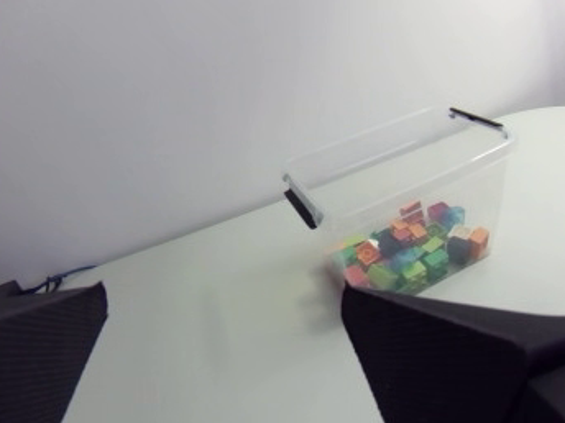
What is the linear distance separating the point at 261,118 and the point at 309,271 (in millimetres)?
329

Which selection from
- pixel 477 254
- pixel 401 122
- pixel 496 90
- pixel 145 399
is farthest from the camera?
pixel 496 90

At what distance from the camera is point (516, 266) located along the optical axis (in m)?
0.451

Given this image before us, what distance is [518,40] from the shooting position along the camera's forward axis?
80.8 centimetres

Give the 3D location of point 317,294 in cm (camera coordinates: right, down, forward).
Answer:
(5.3, 11.9, 52.9)

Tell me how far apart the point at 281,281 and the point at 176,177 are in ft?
1.057

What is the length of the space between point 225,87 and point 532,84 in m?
0.898

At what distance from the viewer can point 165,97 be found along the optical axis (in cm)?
66.1

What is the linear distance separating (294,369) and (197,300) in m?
0.226

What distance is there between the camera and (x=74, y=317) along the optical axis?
83mm

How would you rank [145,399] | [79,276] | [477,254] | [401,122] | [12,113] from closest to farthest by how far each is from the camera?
[145,399] < [477,254] < [401,122] < [12,113] < [79,276]

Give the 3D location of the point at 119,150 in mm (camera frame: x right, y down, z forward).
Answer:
(-321, -122, 679)

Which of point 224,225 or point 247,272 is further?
point 224,225

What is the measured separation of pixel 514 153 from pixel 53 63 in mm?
962

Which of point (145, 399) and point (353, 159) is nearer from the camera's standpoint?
point (145, 399)

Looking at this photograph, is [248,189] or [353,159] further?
[248,189]

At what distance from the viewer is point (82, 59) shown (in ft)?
1.912

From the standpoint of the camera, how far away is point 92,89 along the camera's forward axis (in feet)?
2.011

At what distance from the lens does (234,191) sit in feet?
2.569

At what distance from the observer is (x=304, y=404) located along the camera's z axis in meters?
0.377

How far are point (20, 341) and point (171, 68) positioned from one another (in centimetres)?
67.1

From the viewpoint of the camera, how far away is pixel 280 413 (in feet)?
1.221

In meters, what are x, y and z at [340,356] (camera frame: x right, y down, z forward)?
(0.075, 0.175, 0.424)
